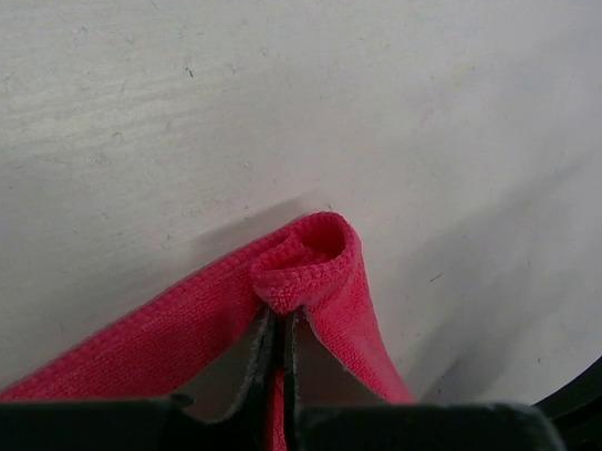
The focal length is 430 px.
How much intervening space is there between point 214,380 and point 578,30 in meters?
0.339

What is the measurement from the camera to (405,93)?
7.96 inches

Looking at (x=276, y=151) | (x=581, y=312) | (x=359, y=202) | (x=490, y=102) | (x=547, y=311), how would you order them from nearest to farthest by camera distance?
(x=276, y=151) → (x=359, y=202) → (x=490, y=102) → (x=547, y=311) → (x=581, y=312)

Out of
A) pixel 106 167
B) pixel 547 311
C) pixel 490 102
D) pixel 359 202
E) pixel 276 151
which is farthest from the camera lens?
pixel 547 311

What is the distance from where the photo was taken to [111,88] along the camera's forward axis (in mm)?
131

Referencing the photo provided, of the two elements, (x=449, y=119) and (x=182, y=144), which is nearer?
(x=182, y=144)

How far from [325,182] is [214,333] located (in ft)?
0.244

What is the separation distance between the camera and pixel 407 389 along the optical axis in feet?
0.719

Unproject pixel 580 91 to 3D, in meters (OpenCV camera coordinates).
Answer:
(0.199, -0.096, 0.303)

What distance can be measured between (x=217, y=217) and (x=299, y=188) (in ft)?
0.120

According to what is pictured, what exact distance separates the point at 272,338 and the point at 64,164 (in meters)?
0.078

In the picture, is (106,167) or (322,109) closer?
(106,167)

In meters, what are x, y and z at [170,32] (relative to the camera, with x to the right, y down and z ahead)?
(-0.042, -0.062, 0.140)

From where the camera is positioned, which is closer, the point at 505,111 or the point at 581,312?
the point at 505,111

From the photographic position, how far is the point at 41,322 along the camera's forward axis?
0.124m

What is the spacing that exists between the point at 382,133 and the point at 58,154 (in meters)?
0.130

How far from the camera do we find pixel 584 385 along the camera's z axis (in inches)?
6.91

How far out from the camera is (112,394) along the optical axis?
134mm

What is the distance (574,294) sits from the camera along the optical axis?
1.067 feet

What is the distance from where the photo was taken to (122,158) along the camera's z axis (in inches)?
5.27

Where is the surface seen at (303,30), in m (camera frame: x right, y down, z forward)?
(0.001, -0.075, 0.168)

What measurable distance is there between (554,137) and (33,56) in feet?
0.975

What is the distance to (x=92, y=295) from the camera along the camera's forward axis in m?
0.132
